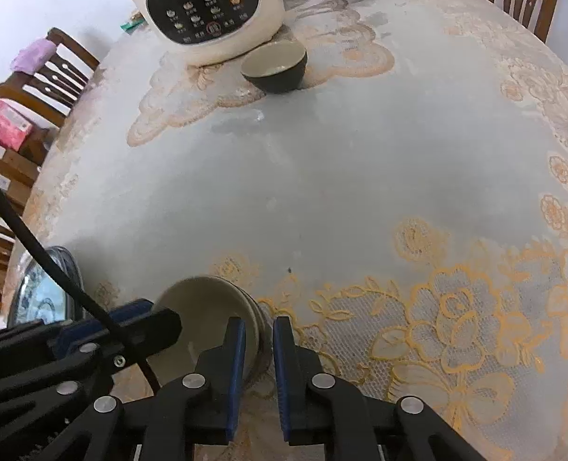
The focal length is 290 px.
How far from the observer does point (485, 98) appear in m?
0.181

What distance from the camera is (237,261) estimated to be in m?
0.177

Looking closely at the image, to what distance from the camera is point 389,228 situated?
0.160 m

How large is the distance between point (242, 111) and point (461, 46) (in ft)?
0.812

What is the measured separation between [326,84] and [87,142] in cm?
33.0

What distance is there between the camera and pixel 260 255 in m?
0.175

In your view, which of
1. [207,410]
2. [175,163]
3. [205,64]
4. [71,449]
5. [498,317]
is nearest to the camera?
[71,449]

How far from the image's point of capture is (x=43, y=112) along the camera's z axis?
0.613 metres

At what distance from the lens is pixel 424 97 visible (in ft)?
0.644

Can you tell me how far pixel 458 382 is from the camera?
0.369 feet

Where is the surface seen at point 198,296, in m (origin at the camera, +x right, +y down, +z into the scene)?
(-0.040, 0.031, 0.130)

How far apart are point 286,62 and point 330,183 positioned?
13.9cm

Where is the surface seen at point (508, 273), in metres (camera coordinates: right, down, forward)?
(0.130, 0.021, 0.127)

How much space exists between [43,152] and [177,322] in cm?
182.7

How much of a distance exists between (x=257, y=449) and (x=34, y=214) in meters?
0.420

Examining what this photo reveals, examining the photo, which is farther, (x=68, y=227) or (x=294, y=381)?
(x=68, y=227)

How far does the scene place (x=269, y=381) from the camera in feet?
0.459

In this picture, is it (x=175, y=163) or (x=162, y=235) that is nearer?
(x=162, y=235)

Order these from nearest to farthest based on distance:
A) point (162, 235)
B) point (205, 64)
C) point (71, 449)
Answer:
point (71, 449), point (162, 235), point (205, 64)

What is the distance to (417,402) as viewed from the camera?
0.063 m

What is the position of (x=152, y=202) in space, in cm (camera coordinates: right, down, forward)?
(-11.0, -2.5, 22.4)

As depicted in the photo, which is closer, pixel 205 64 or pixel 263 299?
pixel 263 299

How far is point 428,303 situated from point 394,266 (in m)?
0.028
